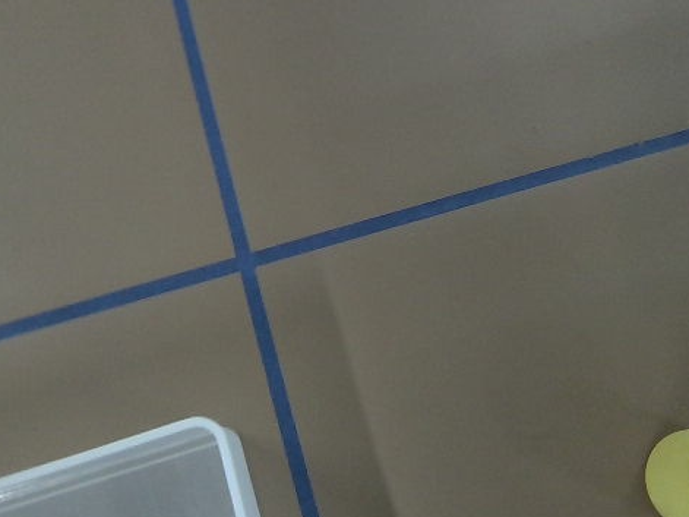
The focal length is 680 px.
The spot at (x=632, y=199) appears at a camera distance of 44.5 centimeters.
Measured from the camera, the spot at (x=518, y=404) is 42.0 centimeters away.
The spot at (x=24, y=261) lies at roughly 43.0 centimeters from the camera.
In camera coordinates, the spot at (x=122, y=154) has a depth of 44.5 centimeters.
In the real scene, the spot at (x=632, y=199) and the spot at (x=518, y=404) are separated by 15.1 centimeters, point to point.
